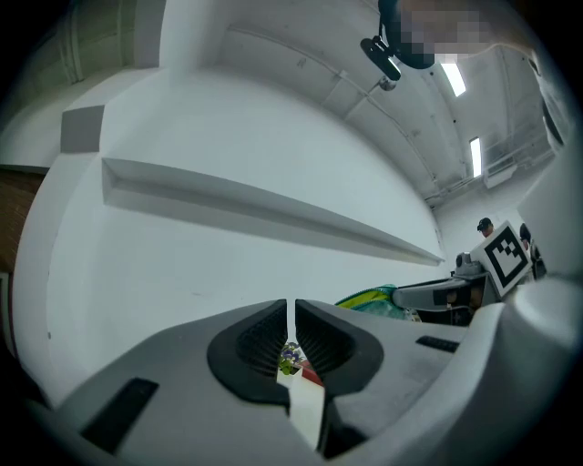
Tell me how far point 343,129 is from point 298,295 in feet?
5.825

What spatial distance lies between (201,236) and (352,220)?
0.802 meters

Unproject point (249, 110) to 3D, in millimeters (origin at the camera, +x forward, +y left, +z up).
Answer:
(705, 267, 803)

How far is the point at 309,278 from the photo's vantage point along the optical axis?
70.1 cm

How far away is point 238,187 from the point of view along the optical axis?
54.0cm

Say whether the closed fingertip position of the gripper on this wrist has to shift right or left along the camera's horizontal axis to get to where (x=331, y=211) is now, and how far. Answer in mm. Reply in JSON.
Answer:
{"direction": "right", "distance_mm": 210}

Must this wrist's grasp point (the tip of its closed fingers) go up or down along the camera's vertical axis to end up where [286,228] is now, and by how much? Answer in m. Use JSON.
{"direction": "up", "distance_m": 0.075}

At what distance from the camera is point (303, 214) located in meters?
0.750

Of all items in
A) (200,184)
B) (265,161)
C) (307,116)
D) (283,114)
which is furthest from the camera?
(307,116)

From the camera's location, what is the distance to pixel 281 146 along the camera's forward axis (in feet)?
2.308

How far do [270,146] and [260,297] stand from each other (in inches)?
29.80

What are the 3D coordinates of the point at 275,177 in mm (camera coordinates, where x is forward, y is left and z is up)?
(608, 67, 259)

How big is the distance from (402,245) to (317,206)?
1.239 m

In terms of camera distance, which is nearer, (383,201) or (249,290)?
(249,290)

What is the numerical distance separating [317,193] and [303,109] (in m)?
1.046

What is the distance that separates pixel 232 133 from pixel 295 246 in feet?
2.225

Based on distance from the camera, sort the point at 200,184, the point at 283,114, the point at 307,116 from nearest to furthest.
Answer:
the point at 200,184 → the point at 283,114 → the point at 307,116

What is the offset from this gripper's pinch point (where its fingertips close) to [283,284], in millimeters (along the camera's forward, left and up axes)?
(520, 38, -192)

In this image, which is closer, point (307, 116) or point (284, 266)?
point (284, 266)

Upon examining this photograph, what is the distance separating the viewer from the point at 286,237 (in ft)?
2.362

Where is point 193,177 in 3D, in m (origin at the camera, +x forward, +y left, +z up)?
(0.473, 0.392, 0.225)

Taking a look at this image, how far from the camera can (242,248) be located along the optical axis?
600mm

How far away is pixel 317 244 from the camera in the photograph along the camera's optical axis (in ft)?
2.628

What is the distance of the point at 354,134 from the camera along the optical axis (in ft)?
4.818

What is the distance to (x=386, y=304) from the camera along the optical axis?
167mm

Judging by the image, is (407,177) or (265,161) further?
(407,177)

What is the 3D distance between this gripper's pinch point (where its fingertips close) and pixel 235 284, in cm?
51.4
